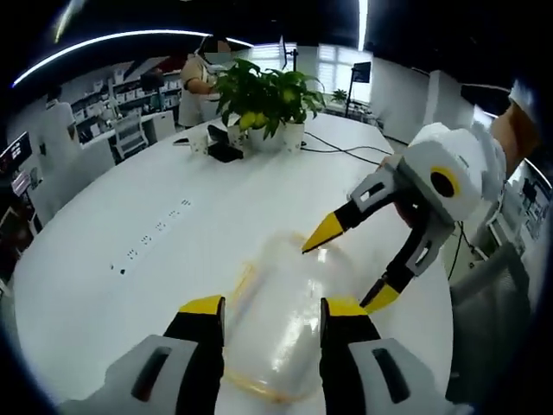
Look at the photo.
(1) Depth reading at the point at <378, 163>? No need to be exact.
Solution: 61 centimetres
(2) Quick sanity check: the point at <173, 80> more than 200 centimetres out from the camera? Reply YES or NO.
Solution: YES
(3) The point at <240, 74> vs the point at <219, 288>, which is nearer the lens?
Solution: The point at <219, 288>
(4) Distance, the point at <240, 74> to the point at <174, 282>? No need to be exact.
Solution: 56 centimetres
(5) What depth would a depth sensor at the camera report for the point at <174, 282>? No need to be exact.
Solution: 23 centimetres
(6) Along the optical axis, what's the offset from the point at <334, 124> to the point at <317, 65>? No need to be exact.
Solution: 274 centimetres
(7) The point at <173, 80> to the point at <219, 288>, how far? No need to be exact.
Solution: 585 centimetres
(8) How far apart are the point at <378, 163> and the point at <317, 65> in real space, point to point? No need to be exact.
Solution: 528 centimetres
